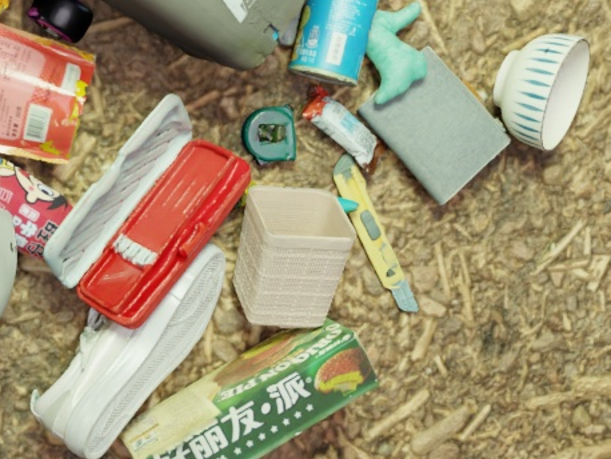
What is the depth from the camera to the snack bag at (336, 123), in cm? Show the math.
Edges: (307, 98), (378, 159)
Physical size across the view ≈ 9.3 cm
Apparent size = √((378 - 307)² + (159 - 98)²) = 94 px
Focal length ≈ 1220 px
Distance = focal length · physical size / apparent size = 1220 · 9.3 / 94 = 120.7 cm
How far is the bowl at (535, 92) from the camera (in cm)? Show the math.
Edges: (547, 33), (547, 151)
Physical size across the view ≈ 11.8 cm
Apparent size = 151 - 33 = 118 px
Distance = focal length · physical size / apparent size = 1220 · 11.8 / 118 = 122.0 cm
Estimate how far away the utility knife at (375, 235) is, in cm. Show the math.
Edges: (339, 158), (405, 312)
Physical size across the view ≈ 17.1 cm
Apparent size = √((405 - 339)² + (312 - 158)²) = 168 px
Distance = focal length · physical size / apparent size = 1220 · 17.1 / 168 = 124.2 cm
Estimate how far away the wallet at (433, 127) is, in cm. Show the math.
Edges: (365, 101), (452, 198)
Physical size across the view ≈ 13.1 cm
Apparent size = √((452 - 365)² + (198 - 101)²) = 130 px
Distance = focal length · physical size / apparent size = 1220 · 13.1 / 130 = 122.9 cm
